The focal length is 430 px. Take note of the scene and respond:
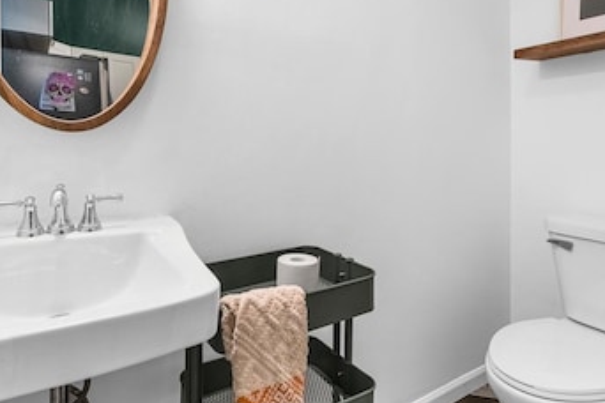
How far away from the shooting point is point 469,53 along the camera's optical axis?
1775 mm

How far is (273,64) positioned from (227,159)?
1.06 feet

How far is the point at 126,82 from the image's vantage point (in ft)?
3.39

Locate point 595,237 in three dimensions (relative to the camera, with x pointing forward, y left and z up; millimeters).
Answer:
(1497, -986, -110)

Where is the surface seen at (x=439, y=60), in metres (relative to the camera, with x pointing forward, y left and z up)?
(1.67, -0.54, 0.57)

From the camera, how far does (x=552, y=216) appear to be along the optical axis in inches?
65.1

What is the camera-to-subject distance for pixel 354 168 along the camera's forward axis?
4.86 feet

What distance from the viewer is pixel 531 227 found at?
1.95 m

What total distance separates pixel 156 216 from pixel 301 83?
1.94 ft

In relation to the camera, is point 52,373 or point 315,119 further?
point 315,119

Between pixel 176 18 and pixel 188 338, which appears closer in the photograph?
pixel 188 338

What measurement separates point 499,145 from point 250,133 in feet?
4.13

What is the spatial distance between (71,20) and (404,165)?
3.82 ft

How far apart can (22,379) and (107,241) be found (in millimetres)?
393

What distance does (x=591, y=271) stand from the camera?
60.0 inches

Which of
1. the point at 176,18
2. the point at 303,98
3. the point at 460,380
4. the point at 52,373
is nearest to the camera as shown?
the point at 52,373

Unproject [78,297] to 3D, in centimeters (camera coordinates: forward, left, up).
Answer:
(93, 47, -19)

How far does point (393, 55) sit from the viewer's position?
1534 mm

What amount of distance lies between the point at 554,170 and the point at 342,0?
116 centimetres

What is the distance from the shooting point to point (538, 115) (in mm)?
1863

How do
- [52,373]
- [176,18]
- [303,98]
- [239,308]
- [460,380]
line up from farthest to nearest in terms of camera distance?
[460,380]
[303,98]
[176,18]
[239,308]
[52,373]

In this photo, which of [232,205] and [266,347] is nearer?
[266,347]

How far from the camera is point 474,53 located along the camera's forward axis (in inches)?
70.7
